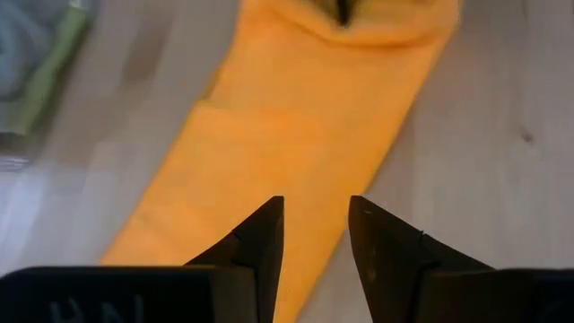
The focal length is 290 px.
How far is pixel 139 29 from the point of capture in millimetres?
319

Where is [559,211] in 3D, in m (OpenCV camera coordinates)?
(0.152, 0.026, 0.162)

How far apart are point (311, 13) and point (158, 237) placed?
0.704 feet

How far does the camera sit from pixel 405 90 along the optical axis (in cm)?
20.6

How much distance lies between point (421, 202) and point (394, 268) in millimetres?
126

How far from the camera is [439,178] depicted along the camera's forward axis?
0.605 ft

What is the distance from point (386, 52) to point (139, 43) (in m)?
0.26

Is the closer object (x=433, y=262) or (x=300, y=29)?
(x=433, y=262)

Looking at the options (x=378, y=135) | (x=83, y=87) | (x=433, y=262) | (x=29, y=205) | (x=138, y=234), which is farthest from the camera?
(x=83, y=87)

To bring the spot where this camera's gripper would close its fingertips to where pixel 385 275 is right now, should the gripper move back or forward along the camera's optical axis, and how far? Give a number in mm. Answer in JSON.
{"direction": "back", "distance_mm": 34}

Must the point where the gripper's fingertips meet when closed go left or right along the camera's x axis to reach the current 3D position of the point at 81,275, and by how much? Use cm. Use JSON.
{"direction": "left", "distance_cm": 3.5}

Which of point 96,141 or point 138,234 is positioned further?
point 96,141

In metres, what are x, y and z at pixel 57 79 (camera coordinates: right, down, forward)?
(-0.264, -0.097, 0.326)

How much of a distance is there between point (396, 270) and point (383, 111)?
15.5cm

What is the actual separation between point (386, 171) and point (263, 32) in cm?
15.8

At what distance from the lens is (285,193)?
0.21m

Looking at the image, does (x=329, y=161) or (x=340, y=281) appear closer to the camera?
(x=340, y=281)

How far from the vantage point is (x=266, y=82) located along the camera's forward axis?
23.8 cm

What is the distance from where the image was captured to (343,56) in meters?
0.22

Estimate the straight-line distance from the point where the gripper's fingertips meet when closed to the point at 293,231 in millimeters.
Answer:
93

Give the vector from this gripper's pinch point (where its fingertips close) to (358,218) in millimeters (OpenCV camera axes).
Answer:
(12, -2, -17)

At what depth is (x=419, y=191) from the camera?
0.18 meters

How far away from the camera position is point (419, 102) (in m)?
0.20

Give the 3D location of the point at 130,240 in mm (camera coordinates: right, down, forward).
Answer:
(-128, 61, 232)

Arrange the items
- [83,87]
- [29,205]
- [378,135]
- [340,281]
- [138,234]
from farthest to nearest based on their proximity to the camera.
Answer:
1. [83,87]
2. [29,205]
3. [138,234]
4. [378,135]
5. [340,281]

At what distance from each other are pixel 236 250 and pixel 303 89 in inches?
7.10

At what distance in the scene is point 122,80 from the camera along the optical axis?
11.75 inches
